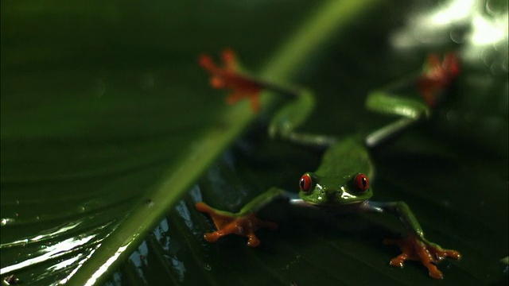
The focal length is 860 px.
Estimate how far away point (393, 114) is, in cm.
23.8
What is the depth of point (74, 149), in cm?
22.3
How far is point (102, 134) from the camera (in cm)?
23.0
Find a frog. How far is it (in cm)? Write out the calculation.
Position in the image: (336, 159)
Endpoints: (212, 85), (460, 254)
Size in the image = √((460 - 212)² + (254 - 85)²) = 300 px
Actual size ≈ 7.5 cm
Depth = focal length · actual size / size in the image = 860 · 7.5 / 300 = 21.5 cm
